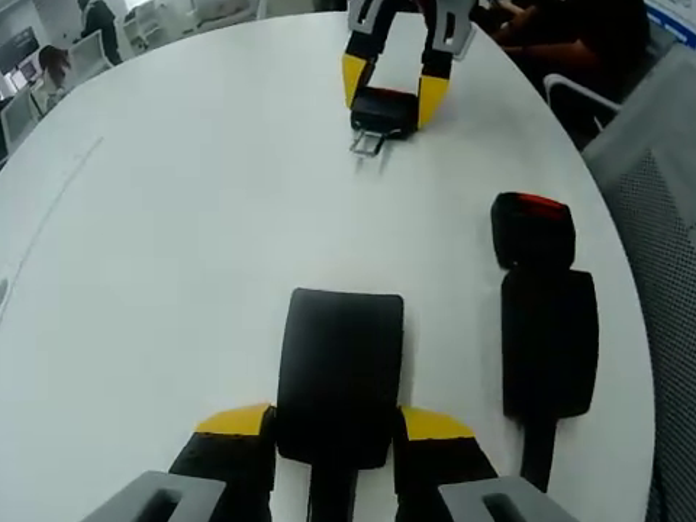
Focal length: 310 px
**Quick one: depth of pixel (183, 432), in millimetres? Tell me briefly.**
Pixel (183, 432) sits about 125 millimeters away.

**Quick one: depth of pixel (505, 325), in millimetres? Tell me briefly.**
Pixel (505, 325) sits about 137 millimeters away.

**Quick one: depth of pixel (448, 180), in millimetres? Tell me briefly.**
Pixel (448, 180) sits about 206 millimeters away.

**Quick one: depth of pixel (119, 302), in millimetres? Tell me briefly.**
Pixel (119, 302) sits about 165 millimeters away.

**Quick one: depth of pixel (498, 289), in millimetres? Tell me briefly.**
Pixel (498, 289) sits about 162 millimeters away.

